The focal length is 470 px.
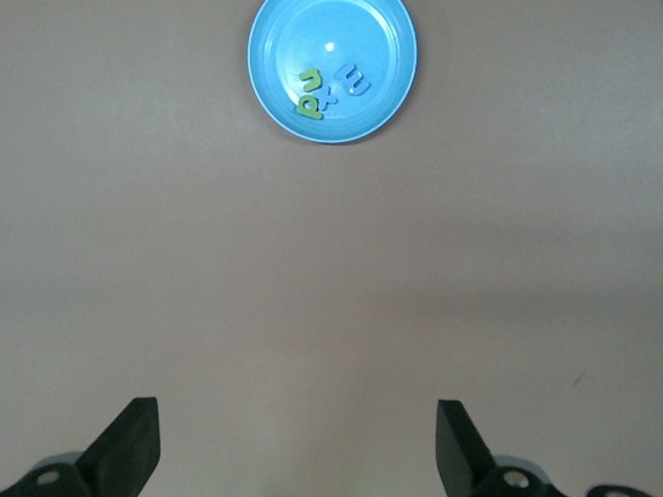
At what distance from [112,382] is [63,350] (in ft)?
0.27

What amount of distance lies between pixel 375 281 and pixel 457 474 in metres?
0.49

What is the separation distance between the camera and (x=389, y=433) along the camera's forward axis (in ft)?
2.16

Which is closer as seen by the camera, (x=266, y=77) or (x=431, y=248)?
(x=266, y=77)

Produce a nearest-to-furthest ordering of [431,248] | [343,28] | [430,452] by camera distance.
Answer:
1. [343,28]
2. [431,248]
3. [430,452]

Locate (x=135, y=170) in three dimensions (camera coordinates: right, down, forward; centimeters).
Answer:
(-25.5, -10.1, 60.7)

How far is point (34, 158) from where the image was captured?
610 millimetres

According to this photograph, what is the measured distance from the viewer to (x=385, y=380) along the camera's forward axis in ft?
2.11

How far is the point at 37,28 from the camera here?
1.905 feet

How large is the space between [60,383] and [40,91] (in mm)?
401

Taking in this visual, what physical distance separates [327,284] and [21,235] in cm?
42.1

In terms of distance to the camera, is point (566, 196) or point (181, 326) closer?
point (566, 196)

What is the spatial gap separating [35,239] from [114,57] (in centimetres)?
26.6

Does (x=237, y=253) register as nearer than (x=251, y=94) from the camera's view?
No

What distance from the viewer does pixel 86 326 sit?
25.56 inches

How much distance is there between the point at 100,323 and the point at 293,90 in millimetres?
411

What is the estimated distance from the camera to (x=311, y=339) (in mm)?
638

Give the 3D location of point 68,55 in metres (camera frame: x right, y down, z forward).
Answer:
(-0.331, -0.243, 0.585)

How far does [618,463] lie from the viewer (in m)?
0.65

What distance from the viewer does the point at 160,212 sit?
615mm

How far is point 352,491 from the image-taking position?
676mm

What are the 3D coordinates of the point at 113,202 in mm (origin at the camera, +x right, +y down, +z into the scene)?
(-288, -61, 616)

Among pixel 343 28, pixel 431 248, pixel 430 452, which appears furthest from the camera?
pixel 430 452
